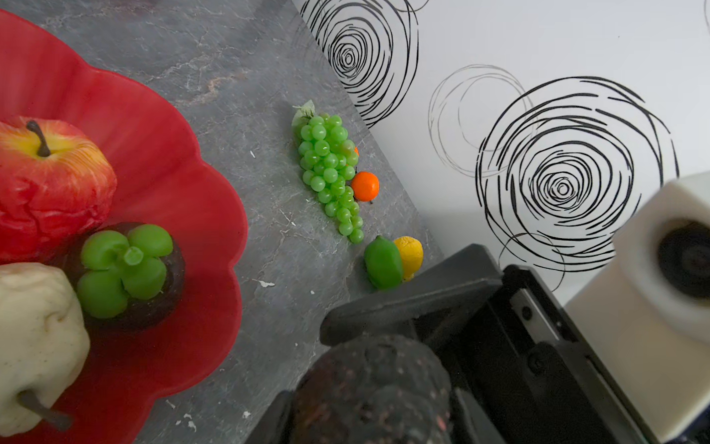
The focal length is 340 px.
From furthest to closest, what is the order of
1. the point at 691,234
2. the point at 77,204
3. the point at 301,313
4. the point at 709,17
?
the point at 709,17 > the point at 301,313 > the point at 77,204 > the point at 691,234

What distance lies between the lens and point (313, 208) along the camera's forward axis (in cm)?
43.1

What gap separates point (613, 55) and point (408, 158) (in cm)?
38.8

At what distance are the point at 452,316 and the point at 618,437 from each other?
0.227 ft

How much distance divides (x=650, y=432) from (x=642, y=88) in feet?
1.977

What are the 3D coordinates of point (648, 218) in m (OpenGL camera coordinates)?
(0.080, 0.001, -0.085)

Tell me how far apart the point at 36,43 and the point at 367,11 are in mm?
610

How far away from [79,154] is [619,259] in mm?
250

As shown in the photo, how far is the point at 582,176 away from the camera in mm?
570

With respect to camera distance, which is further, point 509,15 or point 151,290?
point 509,15

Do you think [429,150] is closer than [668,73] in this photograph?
No

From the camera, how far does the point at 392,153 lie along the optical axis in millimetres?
736

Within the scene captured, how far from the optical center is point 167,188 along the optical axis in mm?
269

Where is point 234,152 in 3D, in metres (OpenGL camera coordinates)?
(-0.131, 0.071, -0.376)

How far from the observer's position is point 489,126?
62.6 cm

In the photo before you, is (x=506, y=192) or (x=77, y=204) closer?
(x=77, y=204)

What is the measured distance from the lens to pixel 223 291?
239 mm

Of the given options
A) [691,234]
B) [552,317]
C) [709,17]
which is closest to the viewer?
[691,234]

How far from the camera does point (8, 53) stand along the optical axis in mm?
219

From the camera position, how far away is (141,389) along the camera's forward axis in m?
0.185

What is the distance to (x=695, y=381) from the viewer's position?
0.093m

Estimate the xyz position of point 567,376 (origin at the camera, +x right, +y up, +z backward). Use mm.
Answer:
(76, -51, -115)
